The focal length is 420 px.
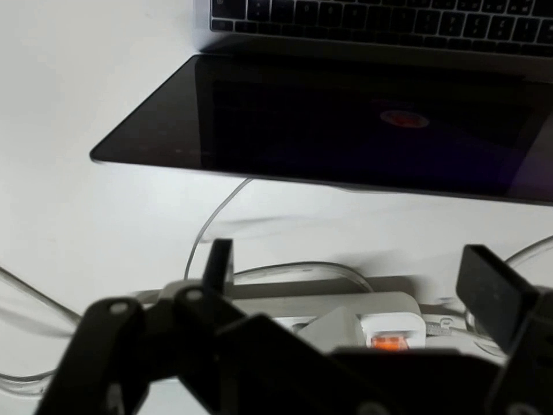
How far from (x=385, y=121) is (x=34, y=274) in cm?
40.3

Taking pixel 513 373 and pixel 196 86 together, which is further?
pixel 196 86

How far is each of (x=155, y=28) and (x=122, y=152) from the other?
0.697 ft

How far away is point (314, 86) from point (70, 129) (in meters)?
0.237

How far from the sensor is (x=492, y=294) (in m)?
0.138

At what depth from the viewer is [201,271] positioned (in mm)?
449

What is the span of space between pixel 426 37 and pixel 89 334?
33.1 centimetres

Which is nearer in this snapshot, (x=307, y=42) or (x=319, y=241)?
(x=307, y=42)

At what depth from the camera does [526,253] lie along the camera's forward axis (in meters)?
0.412

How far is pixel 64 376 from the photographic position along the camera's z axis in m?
0.084

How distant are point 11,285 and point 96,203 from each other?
5.89 inches

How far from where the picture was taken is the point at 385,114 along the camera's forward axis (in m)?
0.250

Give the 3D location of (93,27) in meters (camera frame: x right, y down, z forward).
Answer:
(-0.154, -0.150, 0.353)

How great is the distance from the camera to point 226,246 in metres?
0.148

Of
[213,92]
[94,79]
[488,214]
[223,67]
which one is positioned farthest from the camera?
[488,214]

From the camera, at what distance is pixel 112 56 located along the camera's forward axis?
1.185 feet

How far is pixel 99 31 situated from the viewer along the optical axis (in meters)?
0.354

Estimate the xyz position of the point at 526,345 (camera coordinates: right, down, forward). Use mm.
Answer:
(53, 29, 91)

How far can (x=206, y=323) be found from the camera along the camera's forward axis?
102 mm

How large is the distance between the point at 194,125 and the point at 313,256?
0.245 metres

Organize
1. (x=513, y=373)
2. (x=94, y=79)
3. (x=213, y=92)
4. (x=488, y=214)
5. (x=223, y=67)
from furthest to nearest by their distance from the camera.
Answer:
1. (x=488, y=214)
2. (x=94, y=79)
3. (x=223, y=67)
4. (x=213, y=92)
5. (x=513, y=373)

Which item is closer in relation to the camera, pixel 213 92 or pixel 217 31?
pixel 213 92

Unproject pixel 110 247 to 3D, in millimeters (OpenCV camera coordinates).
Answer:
(-171, 42, 434)
